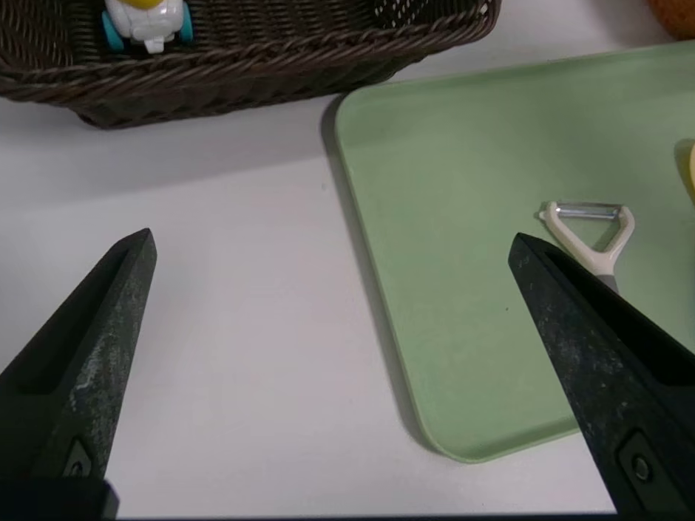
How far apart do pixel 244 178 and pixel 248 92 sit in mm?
59

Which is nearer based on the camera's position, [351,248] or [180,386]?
[180,386]

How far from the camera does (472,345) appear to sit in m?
0.332

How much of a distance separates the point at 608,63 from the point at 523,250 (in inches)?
15.36

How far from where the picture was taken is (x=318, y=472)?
291mm

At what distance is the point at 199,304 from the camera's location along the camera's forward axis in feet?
0.998

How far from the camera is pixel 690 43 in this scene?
443 millimetres

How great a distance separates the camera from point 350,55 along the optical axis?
0.262m

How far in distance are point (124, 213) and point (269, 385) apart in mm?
152

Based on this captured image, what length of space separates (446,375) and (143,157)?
0.841 feet

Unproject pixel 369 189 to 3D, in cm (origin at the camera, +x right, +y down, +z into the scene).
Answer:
(1.5, -5.1, 34.9)

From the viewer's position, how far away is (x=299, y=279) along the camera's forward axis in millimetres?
323

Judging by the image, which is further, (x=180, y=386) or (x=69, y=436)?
(x=180, y=386)

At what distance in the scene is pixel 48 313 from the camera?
0.283 metres

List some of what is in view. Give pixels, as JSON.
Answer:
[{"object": "dark basket", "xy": [268, 75]}]

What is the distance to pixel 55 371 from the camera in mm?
73

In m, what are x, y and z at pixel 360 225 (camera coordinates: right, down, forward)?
(0.008, -0.025, 0.341)

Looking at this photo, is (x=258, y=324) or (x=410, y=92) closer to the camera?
(x=258, y=324)
